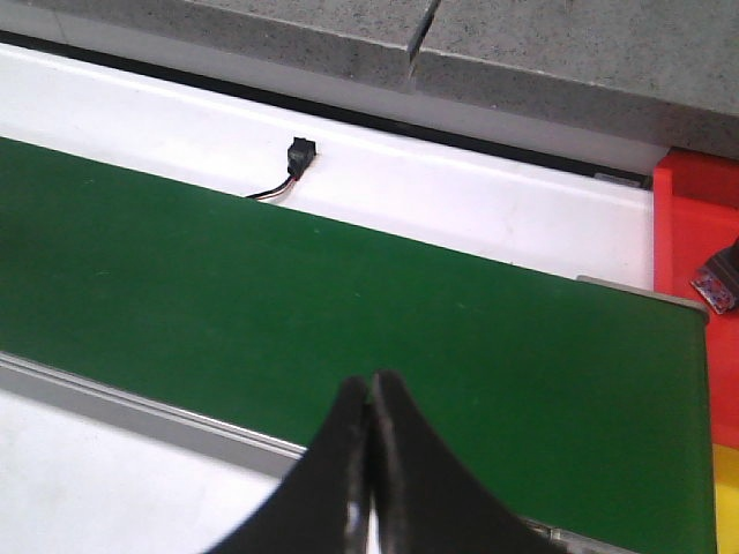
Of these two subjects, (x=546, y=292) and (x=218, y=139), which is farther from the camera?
(x=218, y=139)

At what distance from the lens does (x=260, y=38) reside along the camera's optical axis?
48.9 centimetres

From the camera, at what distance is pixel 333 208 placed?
1.564ft

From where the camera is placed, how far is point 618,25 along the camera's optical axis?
47.8 cm

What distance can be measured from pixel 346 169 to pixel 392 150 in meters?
0.047

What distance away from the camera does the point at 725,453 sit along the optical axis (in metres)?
0.334

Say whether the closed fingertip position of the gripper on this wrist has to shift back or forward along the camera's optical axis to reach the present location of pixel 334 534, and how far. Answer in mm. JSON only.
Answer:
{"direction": "back", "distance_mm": 54}

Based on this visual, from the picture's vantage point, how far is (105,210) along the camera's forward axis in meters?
0.378

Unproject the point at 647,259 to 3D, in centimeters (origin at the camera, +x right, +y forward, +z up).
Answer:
(22.1, 45.0, 0.4)

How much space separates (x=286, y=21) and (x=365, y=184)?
0.147 metres

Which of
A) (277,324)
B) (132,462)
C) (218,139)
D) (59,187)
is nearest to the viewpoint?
(277,324)

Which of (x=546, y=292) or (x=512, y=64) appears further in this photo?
(x=512, y=64)

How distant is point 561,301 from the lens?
0.342 m

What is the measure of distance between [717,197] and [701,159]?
44 mm

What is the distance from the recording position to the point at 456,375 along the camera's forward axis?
1.025 feet

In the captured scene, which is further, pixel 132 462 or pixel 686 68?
pixel 686 68

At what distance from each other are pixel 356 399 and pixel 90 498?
310 millimetres

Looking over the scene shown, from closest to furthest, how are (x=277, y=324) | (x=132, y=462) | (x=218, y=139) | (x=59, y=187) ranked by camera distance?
1. (x=277, y=324)
2. (x=132, y=462)
3. (x=59, y=187)
4. (x=218, y=139)

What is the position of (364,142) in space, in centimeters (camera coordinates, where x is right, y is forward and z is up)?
(-0.2, 52.6, 11.2)

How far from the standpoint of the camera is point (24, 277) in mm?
346

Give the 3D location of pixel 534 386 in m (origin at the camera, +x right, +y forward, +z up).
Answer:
(0.091, 0.310, -0.066)

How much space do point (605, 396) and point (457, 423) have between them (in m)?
0.083

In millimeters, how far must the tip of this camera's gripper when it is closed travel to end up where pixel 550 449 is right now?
205

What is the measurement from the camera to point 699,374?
318 millimetres

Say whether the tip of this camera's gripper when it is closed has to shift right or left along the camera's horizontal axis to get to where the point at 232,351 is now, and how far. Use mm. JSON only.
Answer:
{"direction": "left", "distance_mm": 77}

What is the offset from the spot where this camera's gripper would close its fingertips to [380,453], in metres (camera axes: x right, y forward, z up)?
(-0.001, -0.031, 0.003)

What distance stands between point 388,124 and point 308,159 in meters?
0.088
